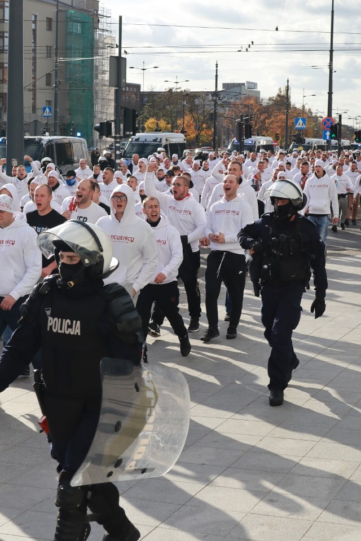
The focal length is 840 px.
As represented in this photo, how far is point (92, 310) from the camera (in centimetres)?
376

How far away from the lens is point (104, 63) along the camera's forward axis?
7538 cm

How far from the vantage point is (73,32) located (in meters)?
73.4

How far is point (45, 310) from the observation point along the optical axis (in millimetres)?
3887

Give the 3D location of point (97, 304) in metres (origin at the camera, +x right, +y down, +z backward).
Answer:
(-0.37, 0.15, -3.78)

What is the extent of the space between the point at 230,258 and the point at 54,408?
5.86 m

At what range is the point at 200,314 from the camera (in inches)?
414

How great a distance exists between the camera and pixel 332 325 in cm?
1042

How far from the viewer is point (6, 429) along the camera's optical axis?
6418mm

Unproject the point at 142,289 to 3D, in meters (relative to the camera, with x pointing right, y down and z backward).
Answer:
(-0.39, 0.19, -8.63)

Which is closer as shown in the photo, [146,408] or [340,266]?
[146,408]

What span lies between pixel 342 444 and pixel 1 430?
2.54 m

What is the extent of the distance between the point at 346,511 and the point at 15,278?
3679 millimetres

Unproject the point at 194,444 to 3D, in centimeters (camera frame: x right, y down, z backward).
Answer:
(10, 125, -602)

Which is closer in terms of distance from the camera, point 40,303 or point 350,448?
point 40,303

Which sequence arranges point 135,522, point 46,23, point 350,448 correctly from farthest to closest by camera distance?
point 46,23
point 350,448
point 135,522

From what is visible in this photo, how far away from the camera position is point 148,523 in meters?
4.58

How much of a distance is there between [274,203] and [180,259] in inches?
80.5

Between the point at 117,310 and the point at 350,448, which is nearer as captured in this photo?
the point at 117,310

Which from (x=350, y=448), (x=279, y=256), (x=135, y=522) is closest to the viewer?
(x=135, y=522)

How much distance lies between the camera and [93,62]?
2945 inches

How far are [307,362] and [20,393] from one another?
293cm

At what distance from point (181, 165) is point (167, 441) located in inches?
935
